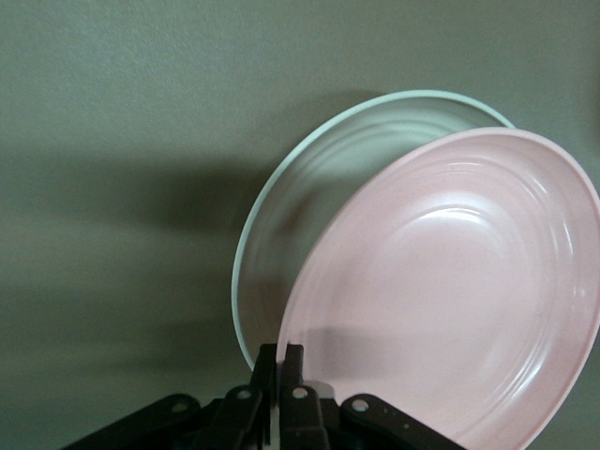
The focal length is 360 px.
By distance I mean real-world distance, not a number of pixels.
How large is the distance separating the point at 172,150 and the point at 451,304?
0.508ft

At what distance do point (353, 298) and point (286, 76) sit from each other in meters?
0.111

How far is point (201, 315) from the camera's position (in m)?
0.197

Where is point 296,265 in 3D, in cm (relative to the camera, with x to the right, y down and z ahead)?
(-0.3, 1.9, 19.2)

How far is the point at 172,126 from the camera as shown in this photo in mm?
169

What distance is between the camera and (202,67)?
6.53 inches

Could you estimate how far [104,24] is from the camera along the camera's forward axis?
151mm

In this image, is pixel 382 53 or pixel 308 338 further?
pixel 382 53

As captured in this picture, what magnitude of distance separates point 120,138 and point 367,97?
0.406 feet

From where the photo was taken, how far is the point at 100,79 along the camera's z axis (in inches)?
6.12

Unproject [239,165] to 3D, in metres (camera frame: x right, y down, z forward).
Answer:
(-0.032, -0.032, 0.182)

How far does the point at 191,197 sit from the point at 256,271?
49 millimetres

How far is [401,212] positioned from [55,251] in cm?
15.9

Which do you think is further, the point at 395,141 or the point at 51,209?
the point at 395,141

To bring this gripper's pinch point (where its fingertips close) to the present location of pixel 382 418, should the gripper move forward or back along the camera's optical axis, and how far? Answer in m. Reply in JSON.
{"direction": "back", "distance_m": 0.062}

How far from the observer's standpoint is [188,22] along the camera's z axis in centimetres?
15.9

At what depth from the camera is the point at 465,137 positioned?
138 millimetres

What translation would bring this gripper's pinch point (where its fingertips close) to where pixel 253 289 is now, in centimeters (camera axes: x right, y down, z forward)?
(-1.5, -3.1, 2.5)

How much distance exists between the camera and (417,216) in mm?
161

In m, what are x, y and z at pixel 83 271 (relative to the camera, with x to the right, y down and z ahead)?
(-0.106, 0.020, 0.174)

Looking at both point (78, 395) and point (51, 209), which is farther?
point (78, 395)

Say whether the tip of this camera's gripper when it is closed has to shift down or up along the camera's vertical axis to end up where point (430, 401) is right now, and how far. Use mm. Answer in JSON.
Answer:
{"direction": "down", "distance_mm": 28}

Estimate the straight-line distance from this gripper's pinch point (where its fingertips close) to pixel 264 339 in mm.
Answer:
31

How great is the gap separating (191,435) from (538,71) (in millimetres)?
261

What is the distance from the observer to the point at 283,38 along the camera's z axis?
0.173m
